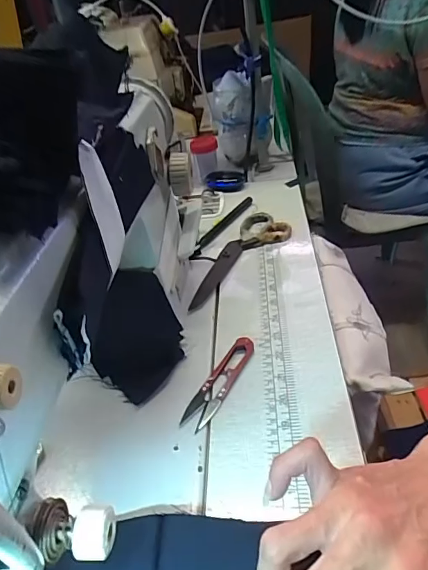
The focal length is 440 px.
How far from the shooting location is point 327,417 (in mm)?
350

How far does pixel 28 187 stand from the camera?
0.571 feet

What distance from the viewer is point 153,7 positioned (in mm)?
1007

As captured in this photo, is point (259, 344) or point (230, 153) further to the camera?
point (230, 153)

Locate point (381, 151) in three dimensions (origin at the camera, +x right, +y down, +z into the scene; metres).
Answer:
(0.413, -0.331, 1.091)

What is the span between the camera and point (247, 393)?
0.377 m

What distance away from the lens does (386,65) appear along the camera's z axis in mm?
1002

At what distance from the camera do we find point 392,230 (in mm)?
1138

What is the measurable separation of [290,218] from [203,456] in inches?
14.40

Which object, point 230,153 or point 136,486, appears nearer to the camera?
point 136,486

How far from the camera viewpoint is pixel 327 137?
1.090 m

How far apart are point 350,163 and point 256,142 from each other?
1.677 ft

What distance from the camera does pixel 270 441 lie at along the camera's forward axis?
0.341m

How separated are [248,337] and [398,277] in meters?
1.515

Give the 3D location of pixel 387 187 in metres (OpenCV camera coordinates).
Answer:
(0.433, -0.245, 1.101)

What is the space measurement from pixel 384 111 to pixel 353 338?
0.808 metres

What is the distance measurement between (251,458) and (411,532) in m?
0.131

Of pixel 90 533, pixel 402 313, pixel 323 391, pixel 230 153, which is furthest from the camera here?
pixel 402 313

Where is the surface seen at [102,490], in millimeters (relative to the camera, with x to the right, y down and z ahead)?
(-79, 145, 311)

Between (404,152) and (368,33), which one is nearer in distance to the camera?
(368,33)

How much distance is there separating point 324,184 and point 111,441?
3.279 ft

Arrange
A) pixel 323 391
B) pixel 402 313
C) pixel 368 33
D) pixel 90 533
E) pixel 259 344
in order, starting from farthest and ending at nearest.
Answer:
pixel 402 313 > pixel 368 33 > pixel 259 344 > pixel 323 391 > pixel 90 533

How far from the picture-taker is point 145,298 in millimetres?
367
